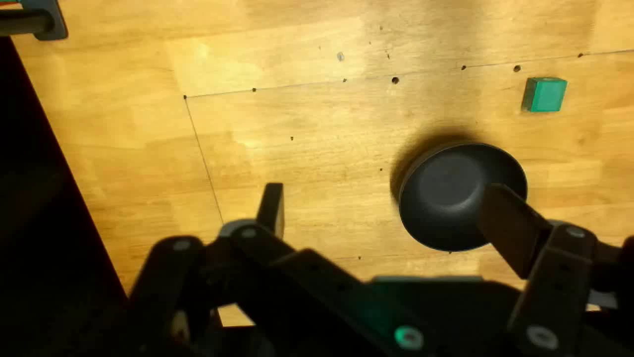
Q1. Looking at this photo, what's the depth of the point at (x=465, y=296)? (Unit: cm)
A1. 9.1 cm, roughly.

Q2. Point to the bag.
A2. I'd need a view that shows the bag, and this one doesn't.

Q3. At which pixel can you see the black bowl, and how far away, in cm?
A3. (x=448, y=180), 52.3 cm

